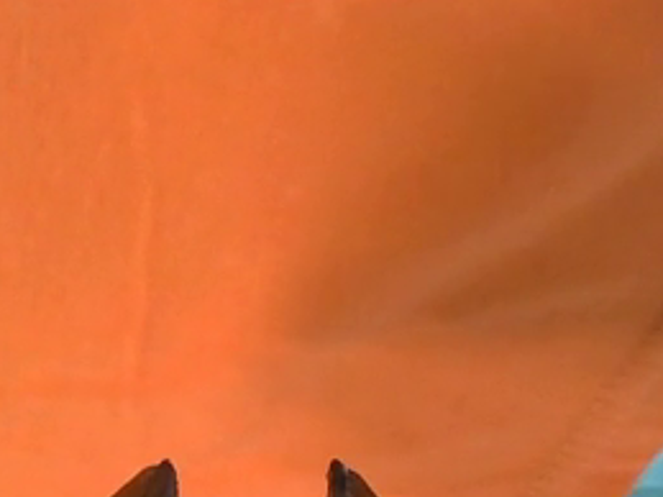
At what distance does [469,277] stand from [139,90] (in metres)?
0.061

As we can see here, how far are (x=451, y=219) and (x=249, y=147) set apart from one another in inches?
1.32

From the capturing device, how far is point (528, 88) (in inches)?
5.71

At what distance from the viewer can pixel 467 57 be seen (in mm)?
142

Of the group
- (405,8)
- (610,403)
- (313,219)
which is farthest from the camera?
(610,403)

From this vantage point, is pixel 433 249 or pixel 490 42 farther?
pixel 433 249

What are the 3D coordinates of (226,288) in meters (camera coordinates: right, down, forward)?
(-0.018, 0.007, 0.171)

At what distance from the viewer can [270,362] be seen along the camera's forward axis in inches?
7.18

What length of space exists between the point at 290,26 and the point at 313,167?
2.3 cm

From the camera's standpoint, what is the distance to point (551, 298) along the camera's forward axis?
17.0 centimetres

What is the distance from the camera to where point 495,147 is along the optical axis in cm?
15.1

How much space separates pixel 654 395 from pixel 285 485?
7.6cm

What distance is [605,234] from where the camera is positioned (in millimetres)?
161

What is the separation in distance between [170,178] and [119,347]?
40mm

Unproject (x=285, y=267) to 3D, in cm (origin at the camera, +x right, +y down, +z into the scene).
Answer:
(-0.8, 0.3, 16.8)

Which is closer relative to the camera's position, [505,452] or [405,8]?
[405,8]

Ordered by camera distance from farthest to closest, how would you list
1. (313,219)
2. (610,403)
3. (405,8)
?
(610,403)
(313,219)
(405,8)

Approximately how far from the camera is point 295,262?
16.7 centimetres

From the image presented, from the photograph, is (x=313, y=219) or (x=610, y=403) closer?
(x=313, y=219)

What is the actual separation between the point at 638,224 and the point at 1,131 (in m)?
0.099

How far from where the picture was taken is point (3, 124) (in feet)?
0.494

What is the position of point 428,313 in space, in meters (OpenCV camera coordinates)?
(0.017, 0.011, 0.173)

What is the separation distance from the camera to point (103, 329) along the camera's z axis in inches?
7.01
